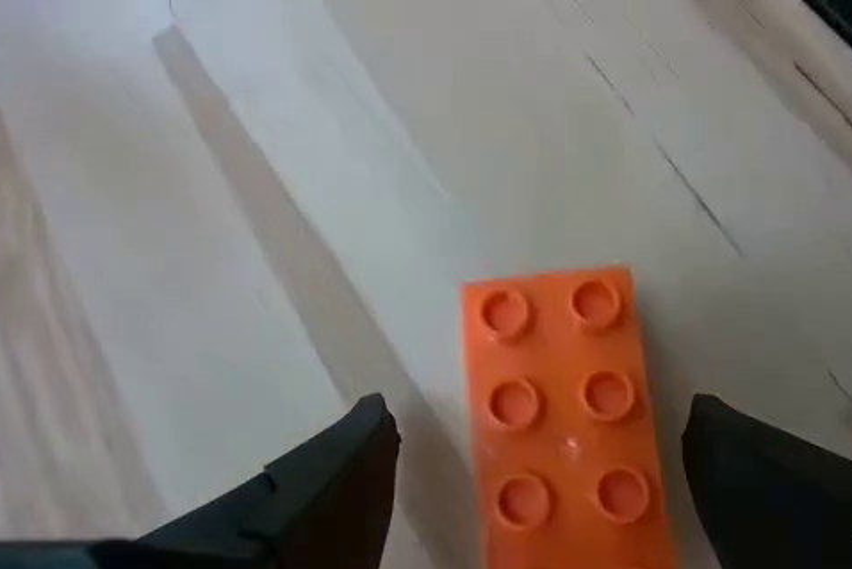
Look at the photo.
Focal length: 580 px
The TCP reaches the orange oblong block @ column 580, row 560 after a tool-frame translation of 0.5 cm right, 0.9 cm down and 2.5 cm back.
